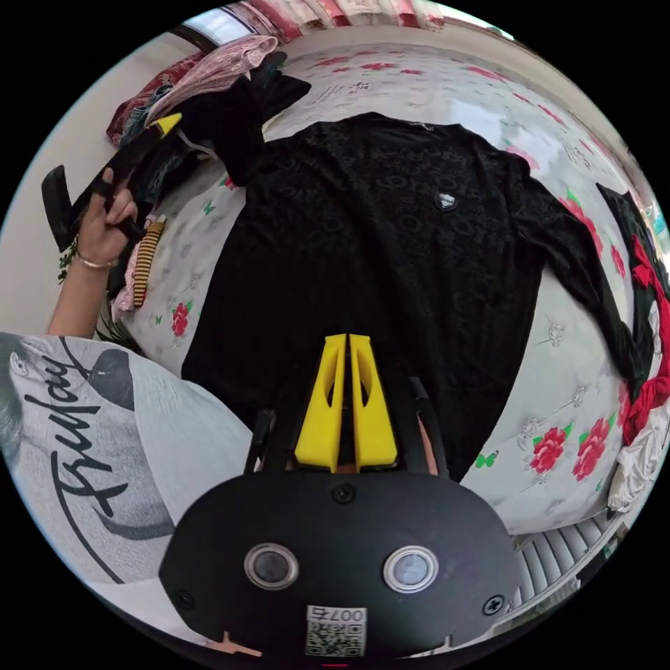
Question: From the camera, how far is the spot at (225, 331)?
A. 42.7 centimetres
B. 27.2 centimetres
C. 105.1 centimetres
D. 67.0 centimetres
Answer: A

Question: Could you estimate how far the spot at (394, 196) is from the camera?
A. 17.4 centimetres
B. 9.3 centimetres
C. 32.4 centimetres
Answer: C

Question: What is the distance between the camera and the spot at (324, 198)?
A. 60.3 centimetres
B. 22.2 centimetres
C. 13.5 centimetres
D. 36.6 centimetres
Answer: D

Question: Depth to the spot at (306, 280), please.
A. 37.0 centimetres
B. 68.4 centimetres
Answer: A

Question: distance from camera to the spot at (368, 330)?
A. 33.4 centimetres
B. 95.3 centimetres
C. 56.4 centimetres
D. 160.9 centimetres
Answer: A

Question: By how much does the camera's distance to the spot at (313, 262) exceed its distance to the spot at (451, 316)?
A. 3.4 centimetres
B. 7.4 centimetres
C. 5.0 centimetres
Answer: B

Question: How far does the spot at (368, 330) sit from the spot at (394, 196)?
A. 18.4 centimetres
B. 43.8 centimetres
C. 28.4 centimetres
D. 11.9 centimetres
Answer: C

